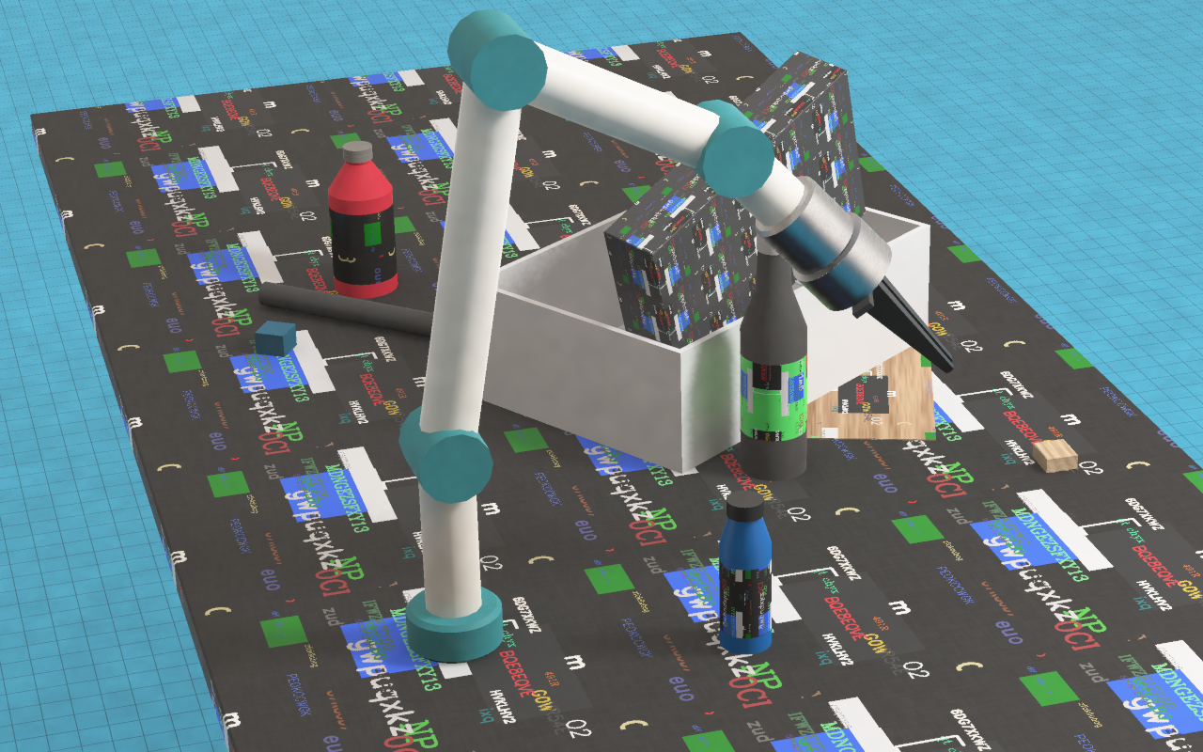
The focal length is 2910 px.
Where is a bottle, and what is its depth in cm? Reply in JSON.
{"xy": [745, 576], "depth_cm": 231.6}
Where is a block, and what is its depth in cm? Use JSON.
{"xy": [275, 338], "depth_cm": 288.2}
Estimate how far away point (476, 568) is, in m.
2.338
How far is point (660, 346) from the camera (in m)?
2.599
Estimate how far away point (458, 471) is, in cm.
227.6
